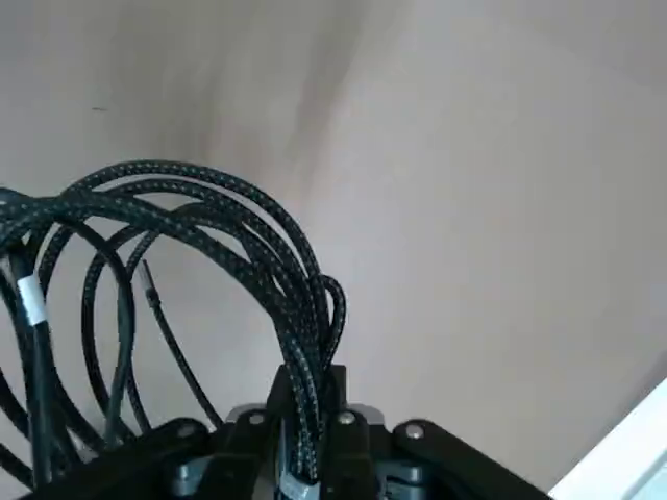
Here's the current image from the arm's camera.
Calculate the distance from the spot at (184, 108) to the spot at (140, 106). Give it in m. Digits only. 0.04
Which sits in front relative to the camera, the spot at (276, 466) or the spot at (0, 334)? spot at (276, 466)
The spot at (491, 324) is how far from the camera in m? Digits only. 0.41
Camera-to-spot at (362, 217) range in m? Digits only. 0.36
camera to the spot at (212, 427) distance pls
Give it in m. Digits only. 0.45
